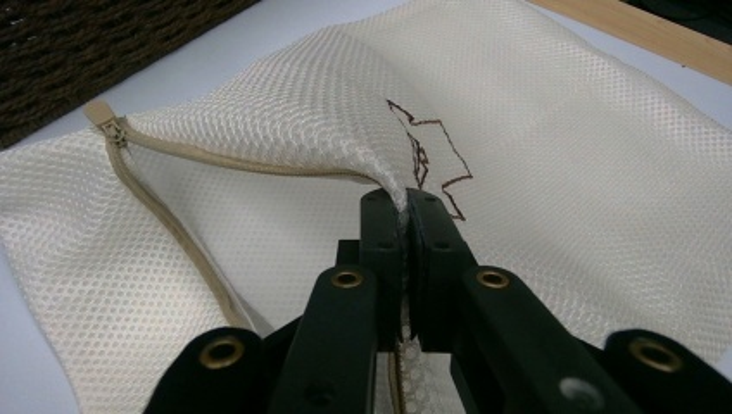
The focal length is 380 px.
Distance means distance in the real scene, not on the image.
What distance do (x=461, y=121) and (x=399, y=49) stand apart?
77mm

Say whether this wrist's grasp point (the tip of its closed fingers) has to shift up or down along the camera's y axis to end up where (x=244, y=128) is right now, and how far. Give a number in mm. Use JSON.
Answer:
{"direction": "up", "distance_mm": 35}

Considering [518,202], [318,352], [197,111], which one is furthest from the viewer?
[518,202]

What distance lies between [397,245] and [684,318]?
0.623ft

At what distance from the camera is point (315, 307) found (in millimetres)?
65

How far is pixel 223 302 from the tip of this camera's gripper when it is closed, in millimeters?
110

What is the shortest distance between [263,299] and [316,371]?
14.3cm

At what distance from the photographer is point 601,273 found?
19.8 centimetres

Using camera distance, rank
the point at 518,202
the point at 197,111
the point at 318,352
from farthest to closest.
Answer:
the point at 518,202
the point at 197,111
the point at 318,352

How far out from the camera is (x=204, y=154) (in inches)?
6.30

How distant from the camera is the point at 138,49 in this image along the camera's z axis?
0.861ft

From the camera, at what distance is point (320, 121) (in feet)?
0.427

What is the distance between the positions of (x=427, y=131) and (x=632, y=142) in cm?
13.7

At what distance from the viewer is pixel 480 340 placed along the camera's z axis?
6.4 centimetres

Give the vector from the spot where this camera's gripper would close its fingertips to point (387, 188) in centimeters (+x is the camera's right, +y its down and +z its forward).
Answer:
(-0.2, -1.2, 0.1)

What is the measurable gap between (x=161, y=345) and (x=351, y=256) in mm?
134

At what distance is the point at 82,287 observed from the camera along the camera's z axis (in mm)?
180

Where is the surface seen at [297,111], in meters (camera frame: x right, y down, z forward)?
(-0.024, -0.035, 0.136)

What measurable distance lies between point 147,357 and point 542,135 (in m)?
0.261

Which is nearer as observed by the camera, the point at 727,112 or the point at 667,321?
the point at 667,321

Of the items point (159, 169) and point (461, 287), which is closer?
point (461, 287)

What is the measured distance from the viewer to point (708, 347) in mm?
179

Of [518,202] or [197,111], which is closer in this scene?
[197,111]

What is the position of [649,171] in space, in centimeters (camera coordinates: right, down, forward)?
(17.9, -2.2, 23.4)

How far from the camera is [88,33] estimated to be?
234 millimetres

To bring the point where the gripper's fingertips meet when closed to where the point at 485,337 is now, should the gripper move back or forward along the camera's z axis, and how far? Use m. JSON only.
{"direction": "back", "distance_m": 0.051}

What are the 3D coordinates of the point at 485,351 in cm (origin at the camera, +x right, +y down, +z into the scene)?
(2.0, 2.4, 6.2)
